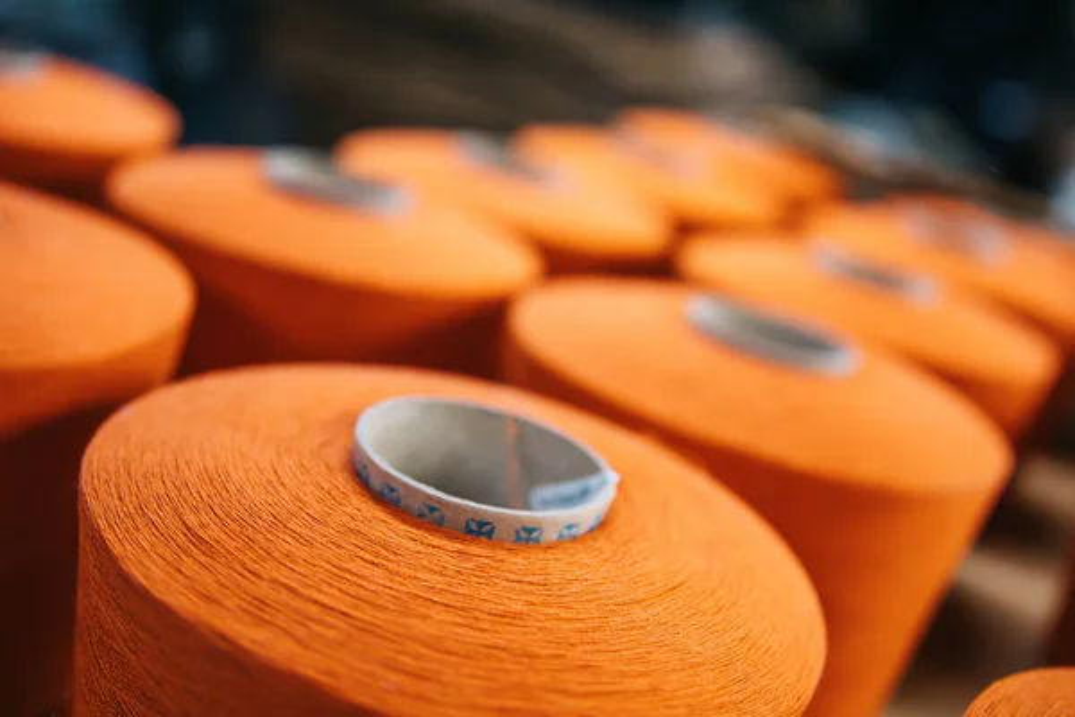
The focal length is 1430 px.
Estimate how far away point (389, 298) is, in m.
0.579
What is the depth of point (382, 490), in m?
0.400
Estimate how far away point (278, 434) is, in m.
0.423
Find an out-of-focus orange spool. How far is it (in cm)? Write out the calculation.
Position in the image: (323, 260)
Edges: (111, 199), (502, 303)
Size in the image = √((502 − 111)² + (303 − 199)²) = 405 px
Actual size ≈ 17.0 cm
Distance = focal length × actual size ÷ size in the image = 1430 × 17.0 ÷ 405 = 60.0 cm
